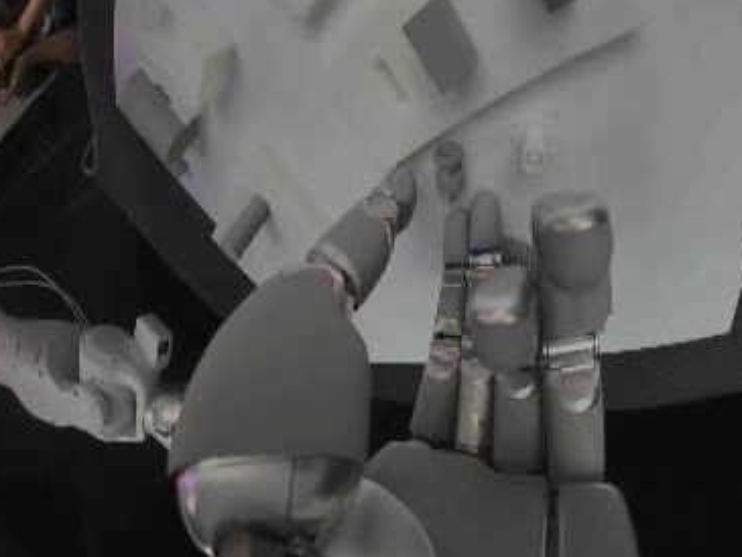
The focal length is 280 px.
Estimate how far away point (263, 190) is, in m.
0.169
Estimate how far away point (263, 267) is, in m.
0.245
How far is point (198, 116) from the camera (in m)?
0.159
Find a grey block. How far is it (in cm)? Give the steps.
Location: (436, 31)
Opposite edges: (423, 7), (462, 85)
Apparent size = √((462 − 423)² + (85 − 7)²) = 87 px
Physical size ≈ 2.3 cm
Distance = focal length × physical size / apparent size = 280 × 2.3 / 87 = 7.4 cm
